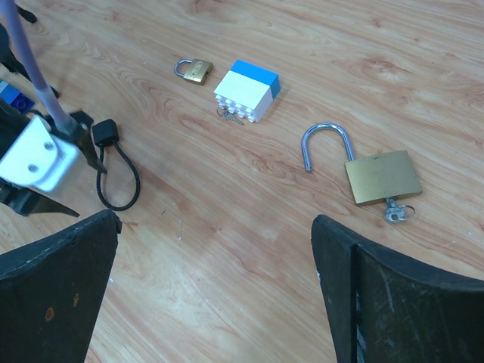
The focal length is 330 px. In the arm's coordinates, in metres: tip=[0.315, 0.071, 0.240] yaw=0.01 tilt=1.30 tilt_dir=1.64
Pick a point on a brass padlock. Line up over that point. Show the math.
Brass padlock: pixel (200, 67)
Spot straight below the gripper: (267, 279)
Error right in the image ~ -0.080 m
Error up in the image ~ 0.298 m
Image right, in the arm's axes = (cos(yaw), sin(yaw)) = (cos(0.01), sin(0.01)) = (1.000, 0.010)
Image up, in the arm's axes = (-sin(yaw), cos(yaw)) = (-0.010, 1.000)
Move = error right * image right + error up * image up = -0.080 * (1.000, 0.010) + 0.298 * (-0.010, 1.000) = (-0.083, 0.297) m
New position = tip + move = (0.315, 0.071) + (-0.083, 0.297) = (0.232, 0.368) m
Distance to move = sqrt((-0.083)**2 + 0.297**2) = 0.308 m
Lined up to begin with (within 0.02 m)? 0.308 >= 0.02, so no
